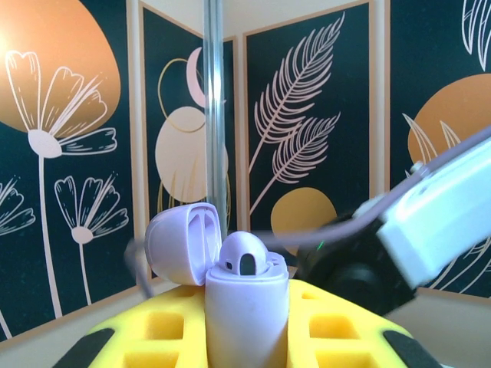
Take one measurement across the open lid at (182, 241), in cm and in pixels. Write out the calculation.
True size ≈ 2.0 cm
Opposite edges: (178, 206), (188, 285)
Apparent size = sqrt((188 - 178)^2 + (285 - 206)^2) = 80 px
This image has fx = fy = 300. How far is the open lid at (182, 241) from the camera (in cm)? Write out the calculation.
Distance from the camera = focal length * true size / apparent size = 300 * 2.0 / 80 = 7.5 cm
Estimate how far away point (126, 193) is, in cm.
63.5
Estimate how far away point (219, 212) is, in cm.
87.2
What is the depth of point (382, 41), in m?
0.639
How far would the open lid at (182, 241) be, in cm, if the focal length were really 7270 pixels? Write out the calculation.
Distance from the camera = focal length * true size / apparent size = 7270 * 2.0 / 80 = 181.8 cm
